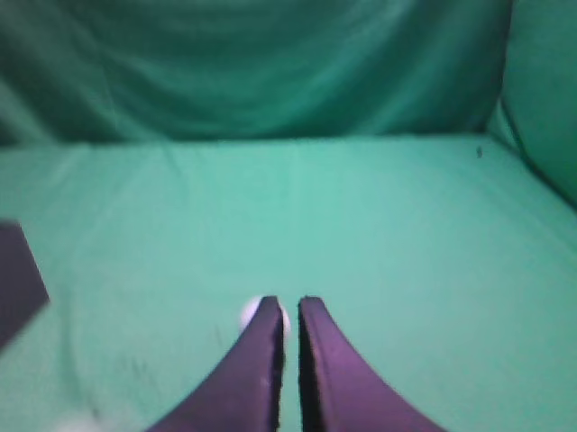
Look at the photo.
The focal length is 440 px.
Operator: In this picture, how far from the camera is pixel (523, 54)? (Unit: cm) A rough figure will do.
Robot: 55 centimetres
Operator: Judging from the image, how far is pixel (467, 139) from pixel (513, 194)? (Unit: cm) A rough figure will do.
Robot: 17 centimetres
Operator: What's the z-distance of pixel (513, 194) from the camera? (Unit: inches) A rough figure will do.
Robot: 20 inches
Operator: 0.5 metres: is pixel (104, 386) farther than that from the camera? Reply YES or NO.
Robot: NO
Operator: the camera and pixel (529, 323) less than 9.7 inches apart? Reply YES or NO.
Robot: NO
